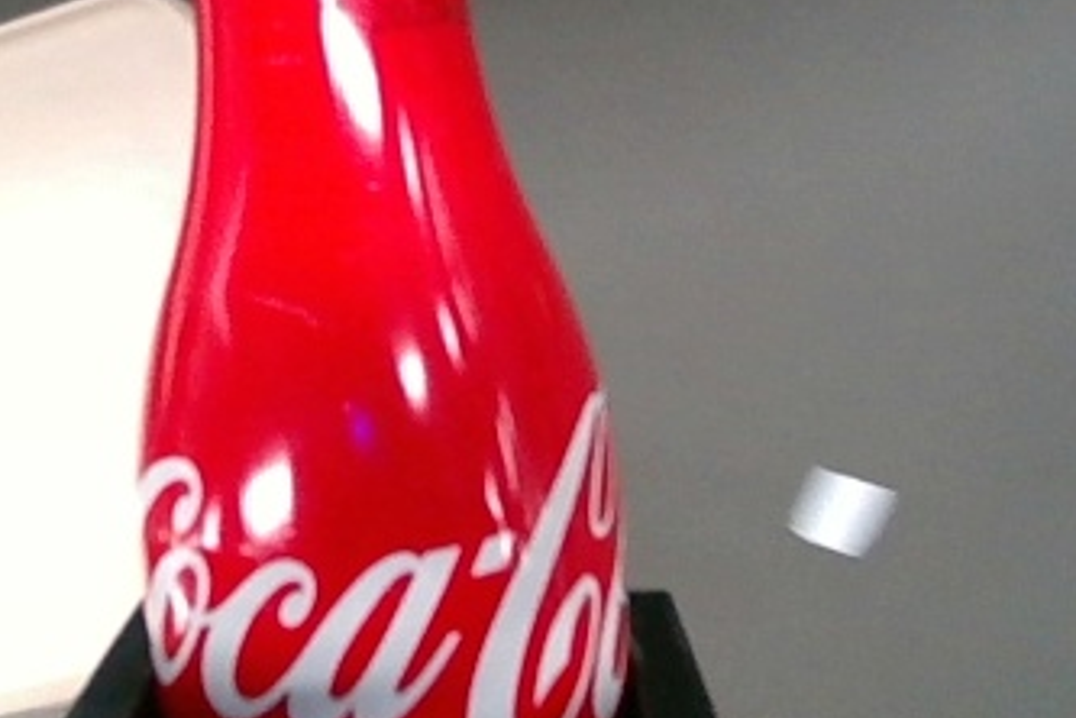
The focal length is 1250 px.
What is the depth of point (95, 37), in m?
0.47
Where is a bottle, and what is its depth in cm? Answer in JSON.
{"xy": [382, 551], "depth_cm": 10.8}
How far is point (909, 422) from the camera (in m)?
0.46
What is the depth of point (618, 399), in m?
0.47
